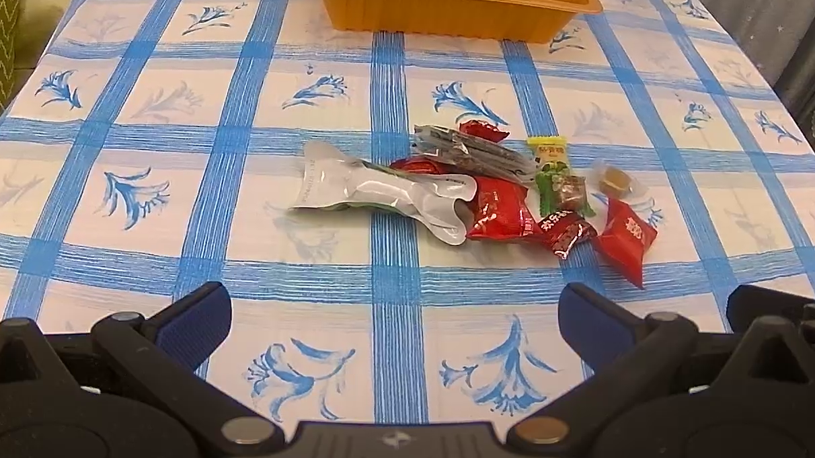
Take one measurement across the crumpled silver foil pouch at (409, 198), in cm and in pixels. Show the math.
Actual size ≈ 11.4 cm
Edges: (302, 174), (474, 213)
Size in pixels = sqrt((474 - 302)^2 + (213 - 174)^2) = 176 px
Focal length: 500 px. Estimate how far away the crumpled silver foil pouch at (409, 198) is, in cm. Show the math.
Distance from the camera = focal length * actual size / size in pixels = 500 * 11.4 / 176 = 32.4 cm
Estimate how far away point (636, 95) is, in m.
0.43
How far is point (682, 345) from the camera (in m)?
0.08
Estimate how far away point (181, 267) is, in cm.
27.7
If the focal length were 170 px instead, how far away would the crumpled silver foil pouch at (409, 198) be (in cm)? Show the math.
Distance from the camera = focal length * actual size / size in pixels = 170 * 11.4 / 176 = 11.0 cm
